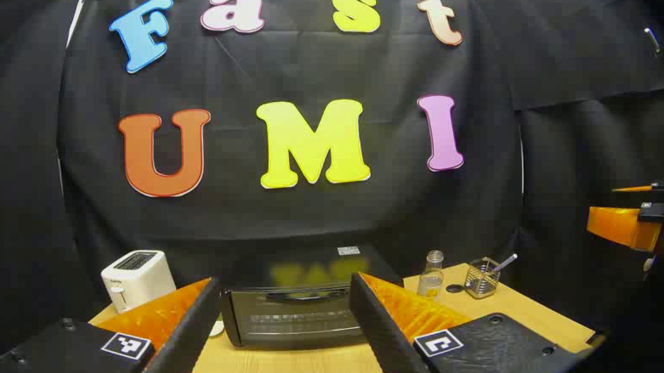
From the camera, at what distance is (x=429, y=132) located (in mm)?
849

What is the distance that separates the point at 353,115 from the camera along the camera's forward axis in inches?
31.44

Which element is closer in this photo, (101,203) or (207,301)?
(207,301)

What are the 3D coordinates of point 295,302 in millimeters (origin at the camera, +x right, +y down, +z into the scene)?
(-54, 225, 422)

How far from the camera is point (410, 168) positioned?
84.5 cm

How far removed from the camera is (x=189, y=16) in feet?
2.082

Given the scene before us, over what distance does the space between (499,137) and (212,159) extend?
102.3 centimetres

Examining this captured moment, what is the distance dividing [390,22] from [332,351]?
1.104 m

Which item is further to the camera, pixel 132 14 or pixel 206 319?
pixel 132 14

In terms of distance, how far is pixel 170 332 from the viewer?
0.256 feet

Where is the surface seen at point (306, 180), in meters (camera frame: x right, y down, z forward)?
(-0.073, -0.019, 0.780)

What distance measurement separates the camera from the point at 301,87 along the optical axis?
755 mm

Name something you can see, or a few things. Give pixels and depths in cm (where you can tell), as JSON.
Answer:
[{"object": "black electric oven", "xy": [294, 316], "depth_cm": 43.5}, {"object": "spoon", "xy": [507, 261]}, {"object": "white toaster", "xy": [137, 278], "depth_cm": 45.1}, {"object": "small glass bottle", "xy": [433, 275]}]

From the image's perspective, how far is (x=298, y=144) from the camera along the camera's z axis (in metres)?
0.770

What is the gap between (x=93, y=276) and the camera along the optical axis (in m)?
0.596

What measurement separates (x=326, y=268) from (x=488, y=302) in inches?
17.42

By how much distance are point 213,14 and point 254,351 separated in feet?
3.493
